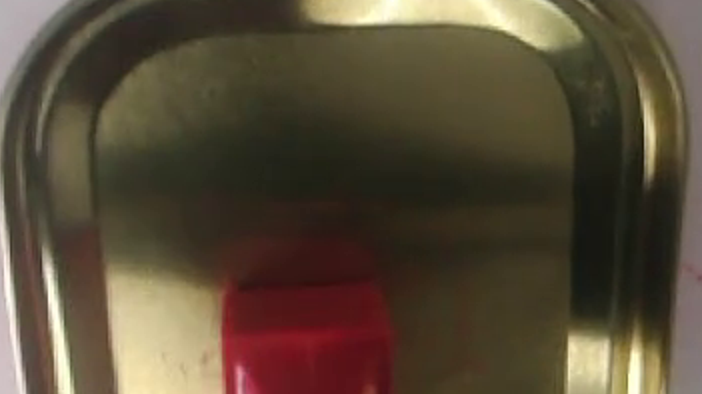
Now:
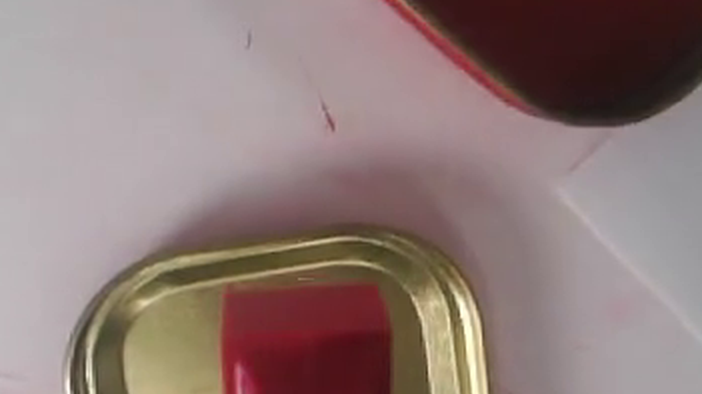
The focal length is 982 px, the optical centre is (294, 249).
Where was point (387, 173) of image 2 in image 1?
out of view
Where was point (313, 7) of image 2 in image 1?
out of view
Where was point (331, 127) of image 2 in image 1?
out of view
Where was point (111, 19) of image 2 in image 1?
out of view
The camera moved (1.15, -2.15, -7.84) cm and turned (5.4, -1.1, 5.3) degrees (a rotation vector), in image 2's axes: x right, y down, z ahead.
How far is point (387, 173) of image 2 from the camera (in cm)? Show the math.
In image 1: out of view, so can't triangulate
Depth ≈ 20.3 cm
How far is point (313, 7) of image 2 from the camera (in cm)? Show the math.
In image 1: out of view, so can't triangulate
Depth ≈ 19.4 cm
